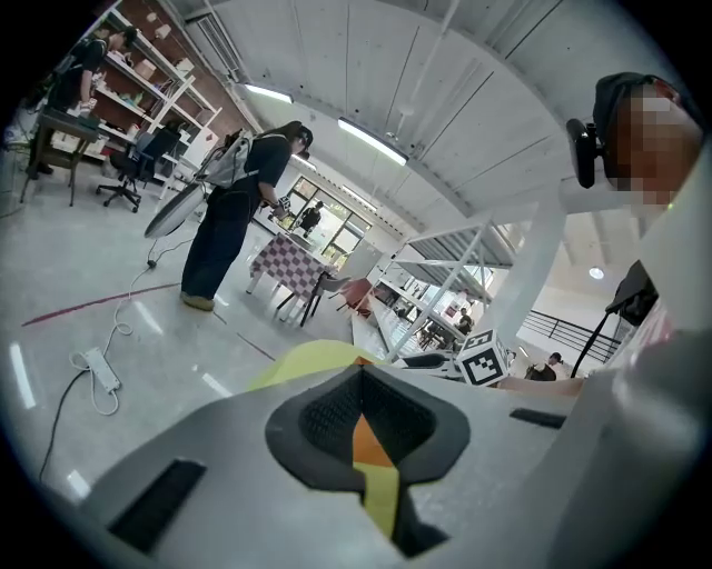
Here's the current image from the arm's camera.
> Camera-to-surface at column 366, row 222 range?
~4.86 metres
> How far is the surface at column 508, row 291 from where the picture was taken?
~1.11 metres
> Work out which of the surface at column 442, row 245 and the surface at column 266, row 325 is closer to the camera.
the surface at column 266, row 325
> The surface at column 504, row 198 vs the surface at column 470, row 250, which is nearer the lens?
the surface at column 470, row 250
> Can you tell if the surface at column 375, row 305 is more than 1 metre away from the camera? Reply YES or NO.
YES
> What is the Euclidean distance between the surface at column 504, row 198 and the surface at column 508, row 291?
~1.70 metres
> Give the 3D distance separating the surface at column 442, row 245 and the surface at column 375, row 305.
~1.32 metres
